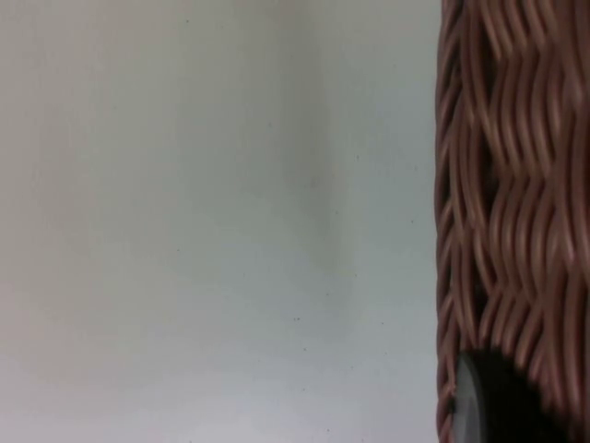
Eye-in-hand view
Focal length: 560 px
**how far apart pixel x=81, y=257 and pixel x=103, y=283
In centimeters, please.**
That's roughly 1.8 cm.

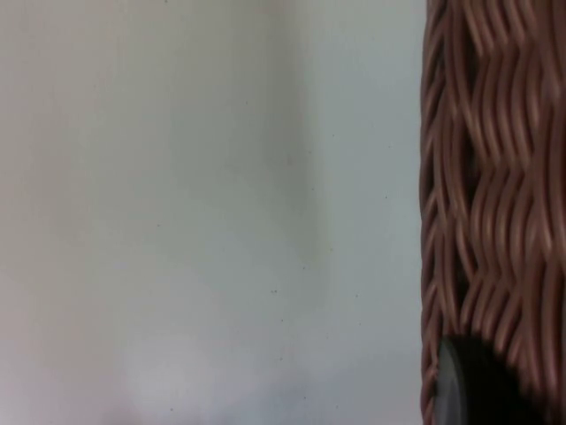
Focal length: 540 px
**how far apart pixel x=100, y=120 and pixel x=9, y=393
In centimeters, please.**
That's roughly 15.0 cm.

